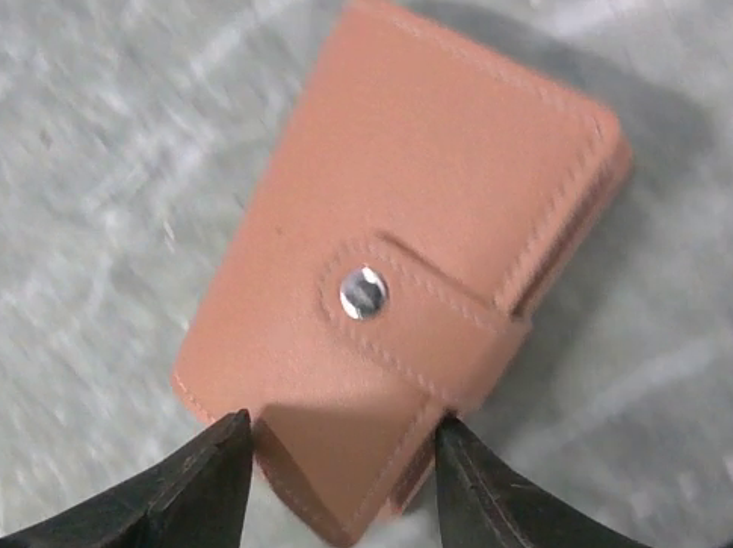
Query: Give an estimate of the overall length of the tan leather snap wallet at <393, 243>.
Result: Roughly 0.099 m.
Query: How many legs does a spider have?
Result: Eight.
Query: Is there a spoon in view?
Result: No.
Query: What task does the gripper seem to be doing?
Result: Picking up or placing a wallet.
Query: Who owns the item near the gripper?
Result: Can't tell from the photo.
